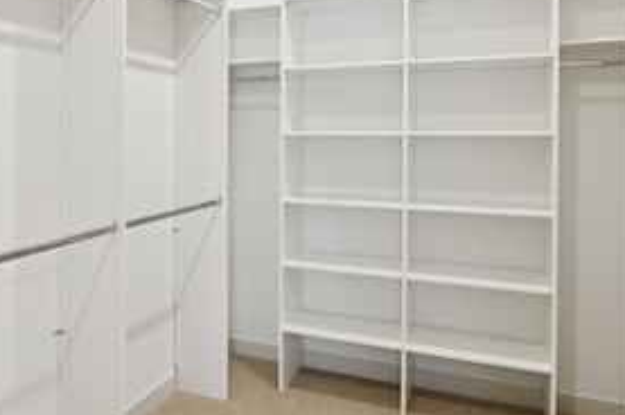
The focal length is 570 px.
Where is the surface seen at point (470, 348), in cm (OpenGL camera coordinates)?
(69, -63, -302)

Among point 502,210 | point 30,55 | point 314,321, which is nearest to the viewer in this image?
point 30,55

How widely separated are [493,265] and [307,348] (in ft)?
3.70

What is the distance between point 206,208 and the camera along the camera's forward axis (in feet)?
9.71

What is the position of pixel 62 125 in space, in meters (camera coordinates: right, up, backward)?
(-0.97, 0.31, -2.03)

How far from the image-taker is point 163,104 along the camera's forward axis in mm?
2825

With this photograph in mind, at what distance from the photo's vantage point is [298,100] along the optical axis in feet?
10.5

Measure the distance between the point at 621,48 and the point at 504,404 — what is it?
1.82m

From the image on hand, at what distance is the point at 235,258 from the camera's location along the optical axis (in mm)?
3580

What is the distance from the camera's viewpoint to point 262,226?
138 inches

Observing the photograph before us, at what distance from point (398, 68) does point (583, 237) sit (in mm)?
1191

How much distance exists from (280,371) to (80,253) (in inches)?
56.8

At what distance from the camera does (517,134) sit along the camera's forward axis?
106 inches

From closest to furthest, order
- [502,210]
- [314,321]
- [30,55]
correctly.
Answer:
[30,55], [502,210], [314,321]

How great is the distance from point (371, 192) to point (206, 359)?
126 centimetres

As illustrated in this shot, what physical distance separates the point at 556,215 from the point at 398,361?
3.94 feet

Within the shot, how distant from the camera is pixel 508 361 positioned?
2.91m

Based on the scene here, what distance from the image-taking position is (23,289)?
6.37 feet

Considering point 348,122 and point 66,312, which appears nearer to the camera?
point 66,312

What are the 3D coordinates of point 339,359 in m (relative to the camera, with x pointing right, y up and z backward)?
(0.11, -0.83, -3.50)

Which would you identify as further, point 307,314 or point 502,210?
point 307,314

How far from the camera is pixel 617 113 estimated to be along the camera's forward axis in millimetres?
3001

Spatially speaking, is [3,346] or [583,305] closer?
[3,346]
